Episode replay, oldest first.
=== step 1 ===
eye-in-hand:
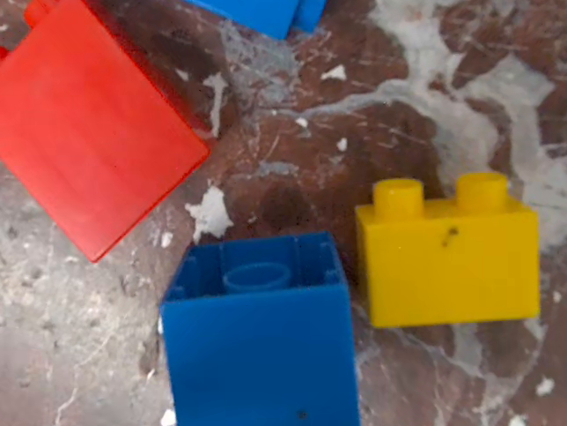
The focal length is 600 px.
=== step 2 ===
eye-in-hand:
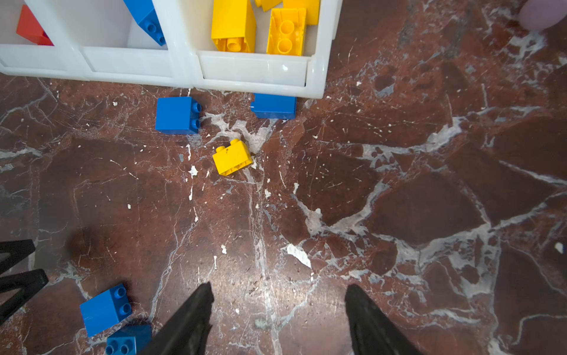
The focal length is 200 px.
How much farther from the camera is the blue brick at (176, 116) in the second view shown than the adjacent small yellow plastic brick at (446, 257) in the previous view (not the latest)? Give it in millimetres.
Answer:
90
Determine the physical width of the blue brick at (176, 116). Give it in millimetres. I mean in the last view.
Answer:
43
